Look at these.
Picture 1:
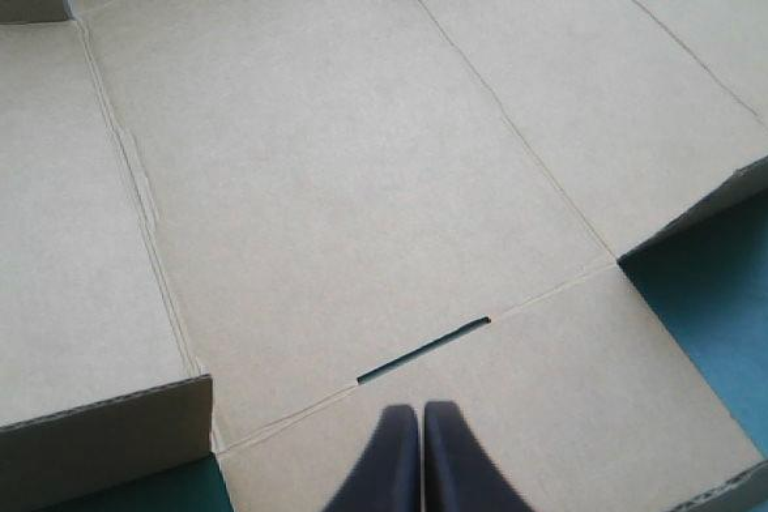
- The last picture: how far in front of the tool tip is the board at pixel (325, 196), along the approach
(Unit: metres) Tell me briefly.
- The approach-axis offset between the TCP and the board at pixel (325, 196) is 0.171 meters.
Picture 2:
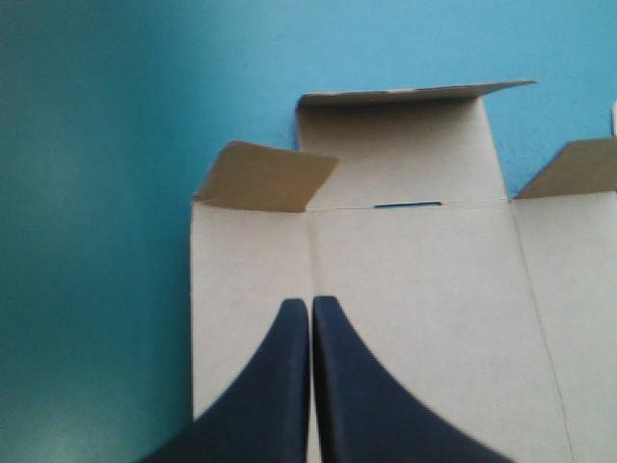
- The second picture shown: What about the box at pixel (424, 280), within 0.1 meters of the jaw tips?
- No
